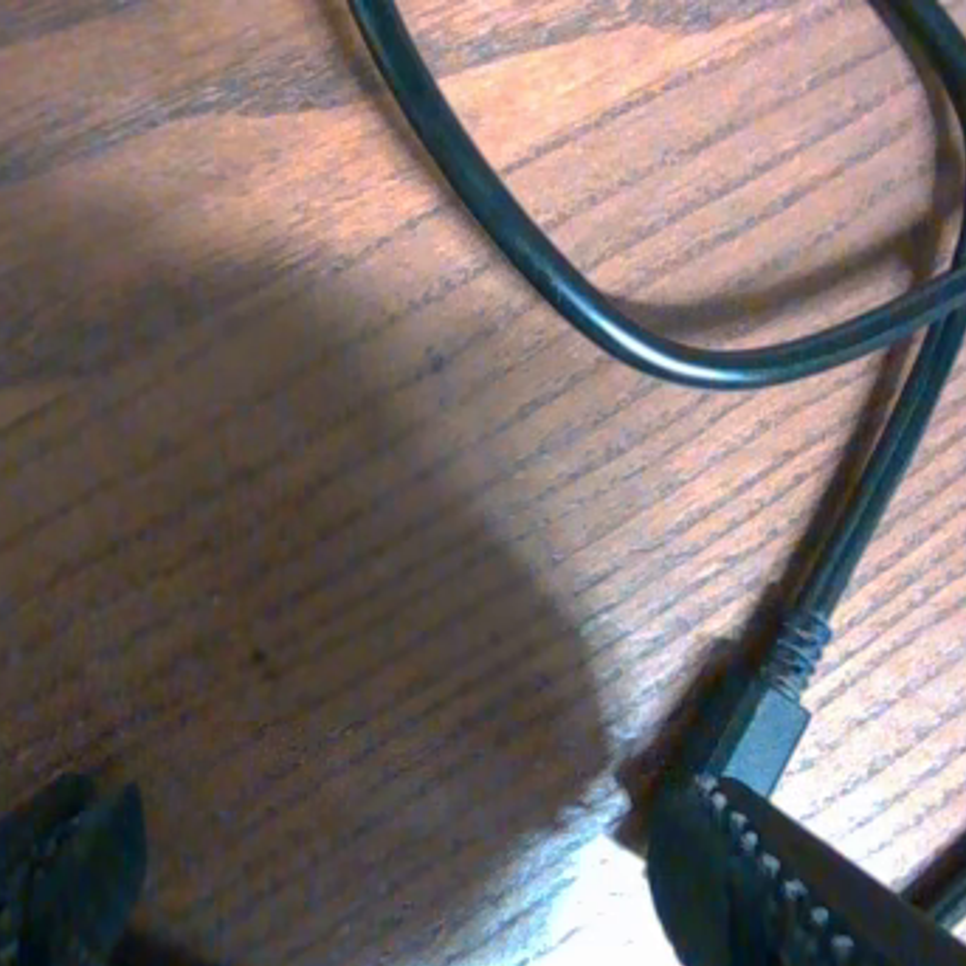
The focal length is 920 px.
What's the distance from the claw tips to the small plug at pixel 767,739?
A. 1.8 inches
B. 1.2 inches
A

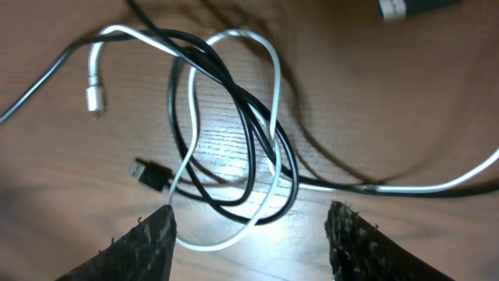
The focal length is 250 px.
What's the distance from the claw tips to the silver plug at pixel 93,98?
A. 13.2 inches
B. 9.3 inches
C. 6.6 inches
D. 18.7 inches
C

